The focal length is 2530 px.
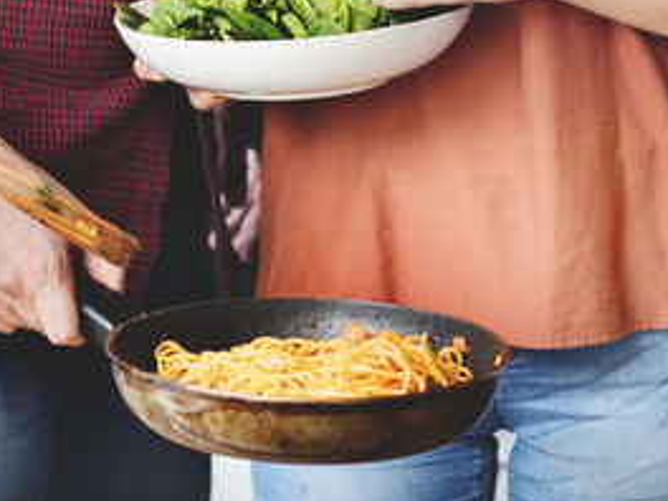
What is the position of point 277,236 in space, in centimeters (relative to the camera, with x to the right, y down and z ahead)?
(-5, -1, 240)

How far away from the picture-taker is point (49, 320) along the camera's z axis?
2.21 metres

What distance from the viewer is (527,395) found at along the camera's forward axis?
2352 millimetres

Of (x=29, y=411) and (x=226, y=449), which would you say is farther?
(x=29, y=411)

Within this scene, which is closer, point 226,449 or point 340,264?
point 226,449

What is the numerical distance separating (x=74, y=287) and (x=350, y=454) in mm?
546

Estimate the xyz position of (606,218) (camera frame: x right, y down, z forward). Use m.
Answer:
(0.24, -0.03, 2.28)

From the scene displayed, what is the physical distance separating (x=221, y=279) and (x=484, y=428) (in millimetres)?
358

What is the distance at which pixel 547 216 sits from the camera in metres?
2.26

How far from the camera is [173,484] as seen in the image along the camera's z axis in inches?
104

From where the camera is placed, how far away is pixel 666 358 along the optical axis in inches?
91.4

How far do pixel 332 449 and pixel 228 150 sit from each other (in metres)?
0.81

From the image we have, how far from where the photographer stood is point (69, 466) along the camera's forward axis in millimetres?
2555

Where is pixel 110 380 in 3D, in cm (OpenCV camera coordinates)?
(-23, 13, 255)

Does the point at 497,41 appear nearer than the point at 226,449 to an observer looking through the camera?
No

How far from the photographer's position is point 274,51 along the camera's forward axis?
2.09 meters

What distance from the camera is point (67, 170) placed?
2391 mm

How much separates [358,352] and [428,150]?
1.39 ft

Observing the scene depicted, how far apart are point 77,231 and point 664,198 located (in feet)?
1.87

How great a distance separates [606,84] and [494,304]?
223 mm

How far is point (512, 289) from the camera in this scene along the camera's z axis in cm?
228
